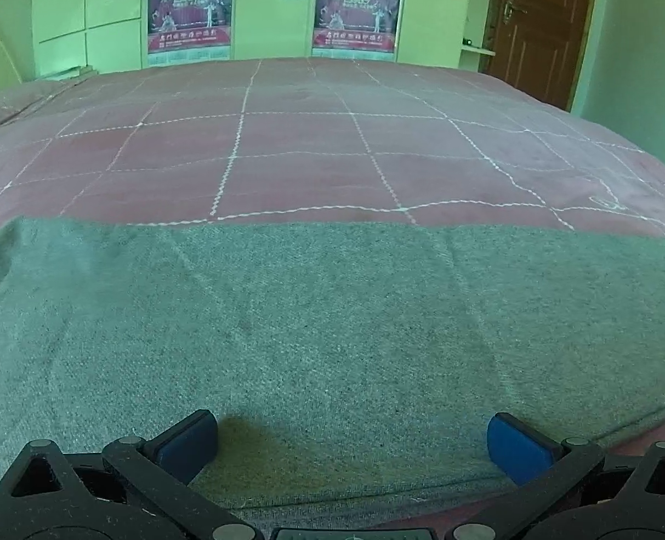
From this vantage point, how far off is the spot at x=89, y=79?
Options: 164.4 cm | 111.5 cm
111.5 cm
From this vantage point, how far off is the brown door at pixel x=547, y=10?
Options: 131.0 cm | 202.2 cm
202.2 cm
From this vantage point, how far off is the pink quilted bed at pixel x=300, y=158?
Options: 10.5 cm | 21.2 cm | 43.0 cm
43.0 cm
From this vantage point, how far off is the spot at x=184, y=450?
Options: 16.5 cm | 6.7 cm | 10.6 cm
10.6 cm
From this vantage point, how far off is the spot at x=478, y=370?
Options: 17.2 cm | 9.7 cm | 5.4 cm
17.2 cm
